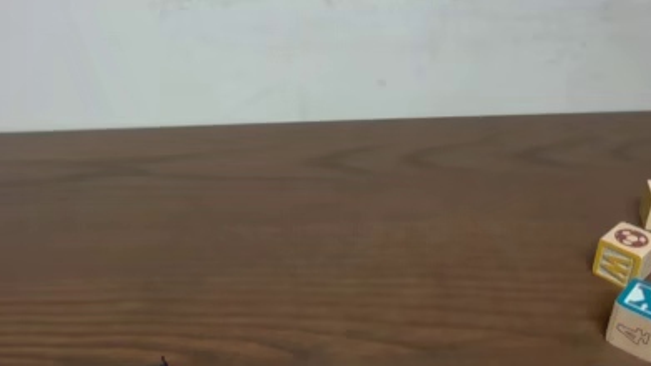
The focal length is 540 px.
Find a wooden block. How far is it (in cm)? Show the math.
Position in the image: (626, 253)
Opposite edges: (614, 282), (637, 228)
Size in pixels = √((637 − 614)² + (282 − 228)²) = 59 px
Physical size ≈ 3.9 cm
Distance from the camera = focal length × physical size / size in pixels = 540 × 3.9 / 59 = 35.7 cm
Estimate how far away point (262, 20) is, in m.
0.551
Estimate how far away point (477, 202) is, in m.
0.459
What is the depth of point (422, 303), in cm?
35.4
